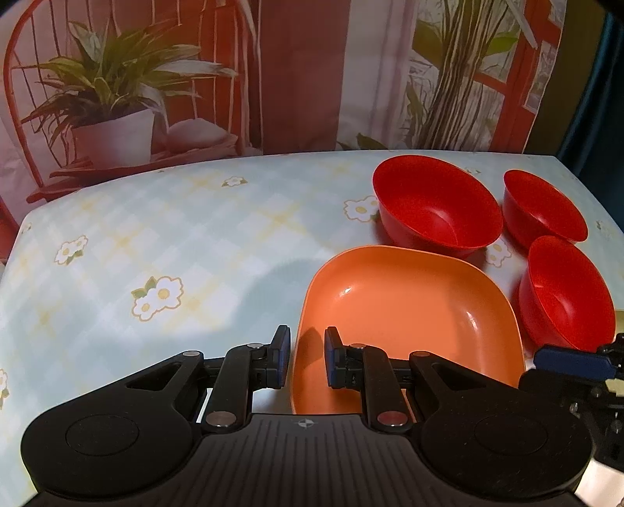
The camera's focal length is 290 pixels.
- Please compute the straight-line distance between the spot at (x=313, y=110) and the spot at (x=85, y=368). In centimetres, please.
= 38.2
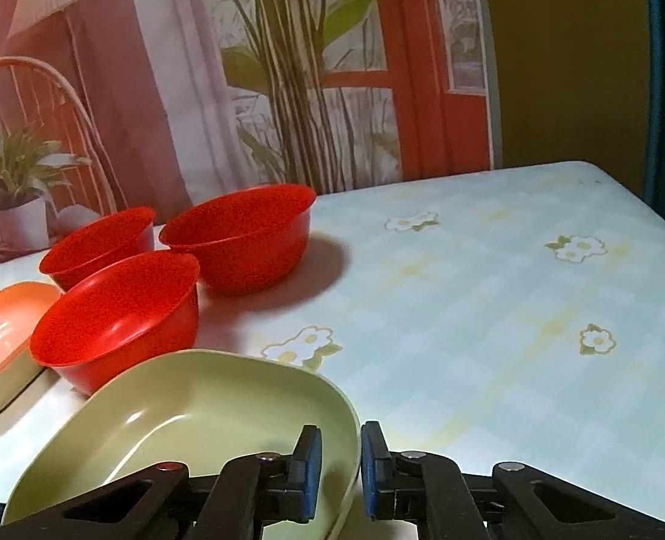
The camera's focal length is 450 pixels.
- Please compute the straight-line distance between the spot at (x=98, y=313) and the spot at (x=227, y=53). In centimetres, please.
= 35.0
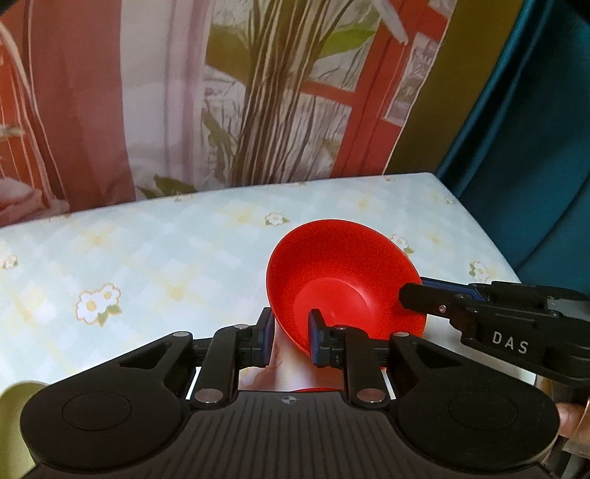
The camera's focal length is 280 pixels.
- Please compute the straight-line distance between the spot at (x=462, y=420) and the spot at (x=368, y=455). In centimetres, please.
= 2.3
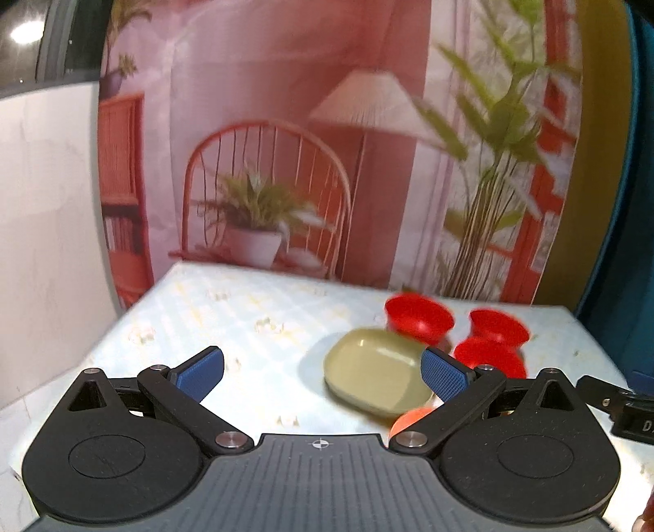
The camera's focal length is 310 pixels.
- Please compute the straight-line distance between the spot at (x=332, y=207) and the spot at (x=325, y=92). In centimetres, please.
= 23.5
